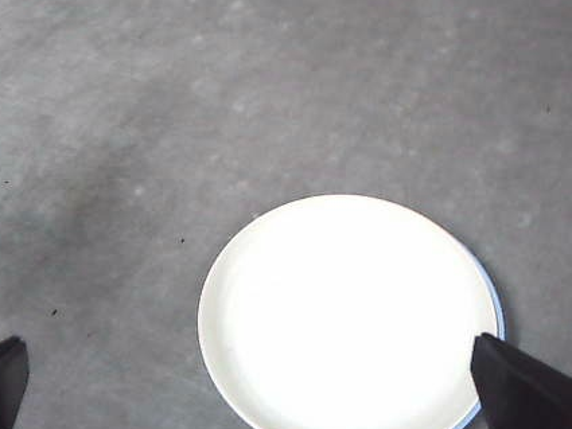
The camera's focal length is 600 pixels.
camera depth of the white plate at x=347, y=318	0.45 meters.
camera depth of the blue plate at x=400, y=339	0.44 meters.
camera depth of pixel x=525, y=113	0.55 meters.
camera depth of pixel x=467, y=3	0.66 meters.
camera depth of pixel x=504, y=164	0.52 meters.
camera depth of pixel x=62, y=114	0.65 meters.
